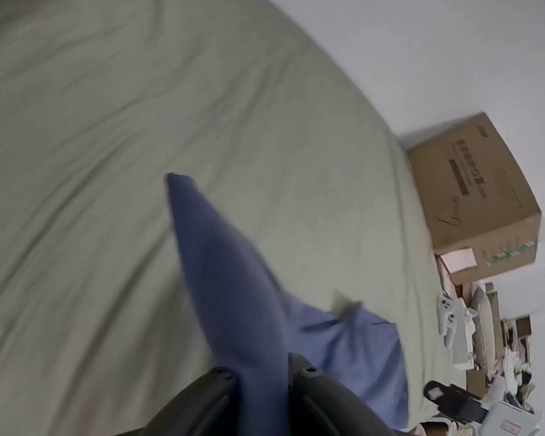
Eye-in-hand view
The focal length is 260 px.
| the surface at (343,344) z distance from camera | 10.9 inches. |
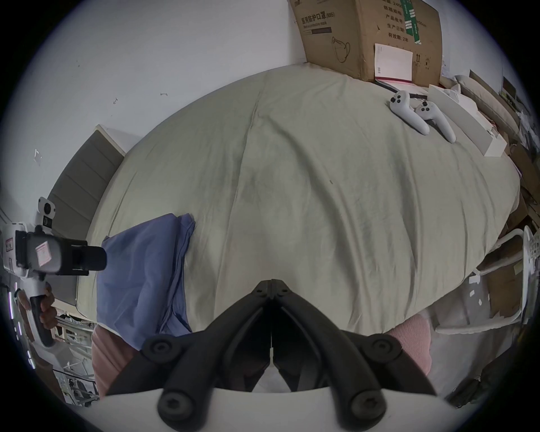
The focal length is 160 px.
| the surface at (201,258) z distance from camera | 7.6 inches. |
